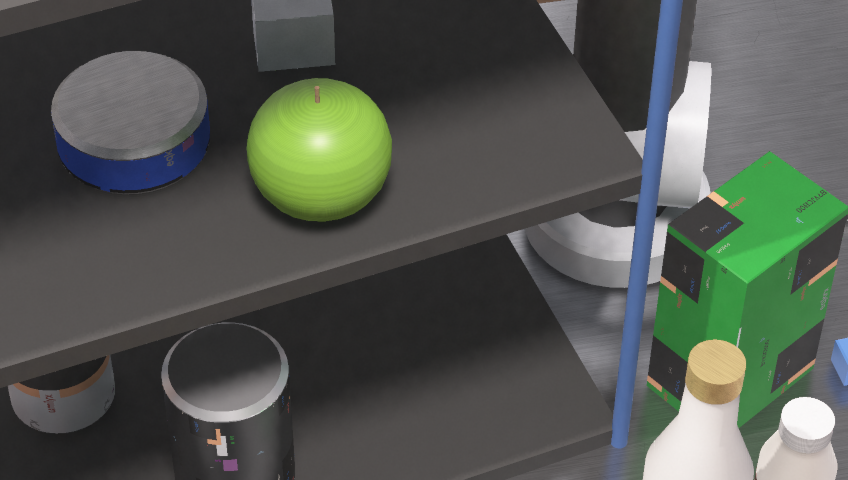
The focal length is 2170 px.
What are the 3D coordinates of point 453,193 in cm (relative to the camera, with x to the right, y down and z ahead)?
(1.6, -2.5, 119.0)

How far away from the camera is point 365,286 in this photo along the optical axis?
1.452 meters

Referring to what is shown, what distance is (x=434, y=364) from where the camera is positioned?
140.7cm

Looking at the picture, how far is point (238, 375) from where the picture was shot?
1260mm

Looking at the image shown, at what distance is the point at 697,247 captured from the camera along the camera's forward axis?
1288 millimetres

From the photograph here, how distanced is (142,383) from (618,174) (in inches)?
14.60

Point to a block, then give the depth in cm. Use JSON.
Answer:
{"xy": [293, 33], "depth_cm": 123.5}

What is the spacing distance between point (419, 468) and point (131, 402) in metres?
0.191

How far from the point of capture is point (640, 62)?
1.355 m

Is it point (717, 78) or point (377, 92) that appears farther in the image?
point (717, 78)

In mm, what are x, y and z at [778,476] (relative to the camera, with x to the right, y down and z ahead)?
(202, 135, 1241)

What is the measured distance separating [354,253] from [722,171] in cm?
46.3

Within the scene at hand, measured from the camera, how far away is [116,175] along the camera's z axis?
1172mm

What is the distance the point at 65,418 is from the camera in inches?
53.22

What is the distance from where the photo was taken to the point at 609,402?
140.6 cm

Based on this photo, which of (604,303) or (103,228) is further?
(604,303)

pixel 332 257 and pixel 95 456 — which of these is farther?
pixel 95 456

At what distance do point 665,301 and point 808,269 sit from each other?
0.090m
